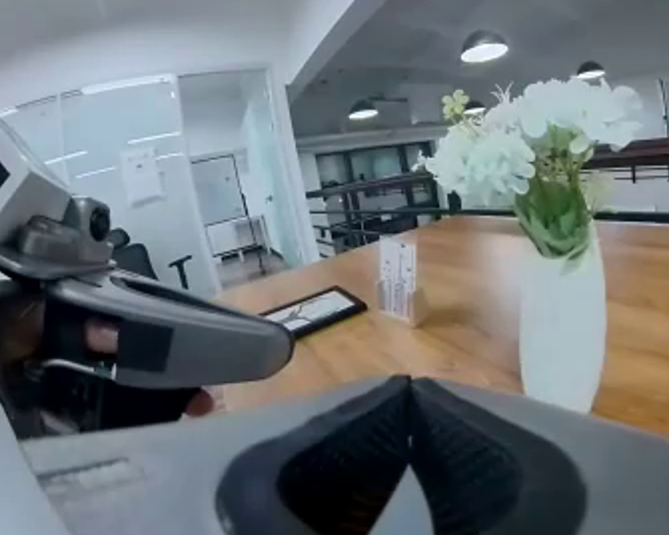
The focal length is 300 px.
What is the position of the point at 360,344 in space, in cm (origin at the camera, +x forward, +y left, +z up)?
(48.1, -3.9, -12.3)

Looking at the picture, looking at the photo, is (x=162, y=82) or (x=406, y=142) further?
(x=406, y=142)

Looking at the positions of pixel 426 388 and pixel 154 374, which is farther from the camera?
pixel 154 374

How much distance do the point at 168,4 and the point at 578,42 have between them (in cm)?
594.1

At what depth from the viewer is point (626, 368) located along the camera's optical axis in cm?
24.0

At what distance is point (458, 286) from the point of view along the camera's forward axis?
581mm

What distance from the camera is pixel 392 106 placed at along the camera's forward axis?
522.4 centimetres

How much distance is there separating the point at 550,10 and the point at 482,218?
13.979 feet

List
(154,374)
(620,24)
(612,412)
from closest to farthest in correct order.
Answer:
(154,374) → (612,412) → (620,24)

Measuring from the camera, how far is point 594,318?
177 millimetres

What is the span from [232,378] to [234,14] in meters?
3.673

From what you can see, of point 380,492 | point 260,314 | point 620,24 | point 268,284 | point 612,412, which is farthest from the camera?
point 620,24

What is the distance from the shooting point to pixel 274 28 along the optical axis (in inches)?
105.71

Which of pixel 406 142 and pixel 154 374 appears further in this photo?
pixel 406 142

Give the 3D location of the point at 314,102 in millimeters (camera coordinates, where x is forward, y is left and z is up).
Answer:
(4934, 445, 2875)

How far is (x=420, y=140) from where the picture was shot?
5367mm

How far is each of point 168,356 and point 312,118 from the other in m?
5.562

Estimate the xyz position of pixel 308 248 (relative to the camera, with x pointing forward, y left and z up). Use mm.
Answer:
(3309, 282, 202)

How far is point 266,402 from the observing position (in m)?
0.400

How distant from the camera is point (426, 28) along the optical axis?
3335mm

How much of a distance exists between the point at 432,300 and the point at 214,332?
0.490 meters

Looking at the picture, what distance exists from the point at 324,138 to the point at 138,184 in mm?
3395

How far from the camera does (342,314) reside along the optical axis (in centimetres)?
58.3
